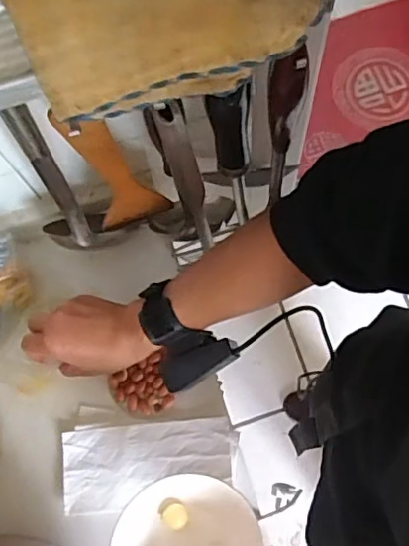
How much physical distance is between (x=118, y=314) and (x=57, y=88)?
32.0 cm

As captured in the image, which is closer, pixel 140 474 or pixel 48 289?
pixel 140 474

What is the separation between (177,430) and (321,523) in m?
0.17

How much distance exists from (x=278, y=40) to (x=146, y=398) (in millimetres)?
448

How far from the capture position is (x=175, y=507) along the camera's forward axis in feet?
1.57

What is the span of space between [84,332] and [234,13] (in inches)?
13.74

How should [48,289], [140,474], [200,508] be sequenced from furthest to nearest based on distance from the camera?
[48,289]
[140,474]
[200,508]

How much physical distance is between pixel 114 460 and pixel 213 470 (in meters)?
0.10

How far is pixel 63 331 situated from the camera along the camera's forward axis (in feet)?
1.71

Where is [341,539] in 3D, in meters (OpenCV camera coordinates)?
(0.117, 0.228, 0.482)

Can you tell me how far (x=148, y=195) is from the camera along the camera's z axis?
0.52 metres

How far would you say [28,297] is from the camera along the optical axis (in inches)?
25.26

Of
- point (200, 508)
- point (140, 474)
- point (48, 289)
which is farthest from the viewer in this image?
point (48, 289)

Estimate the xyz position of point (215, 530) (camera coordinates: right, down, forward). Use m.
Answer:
(0.010, 0.217, 0.480)

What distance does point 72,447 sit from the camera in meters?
0.61

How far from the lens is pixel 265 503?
1375 mm

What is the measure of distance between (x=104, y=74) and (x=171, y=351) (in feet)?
1.00

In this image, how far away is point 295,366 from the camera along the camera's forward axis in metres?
1.39

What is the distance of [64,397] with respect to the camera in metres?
0.62

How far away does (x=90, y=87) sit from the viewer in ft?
0.80

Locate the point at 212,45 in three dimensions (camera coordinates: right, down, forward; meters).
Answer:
(0.004, -0.097, 0.245)
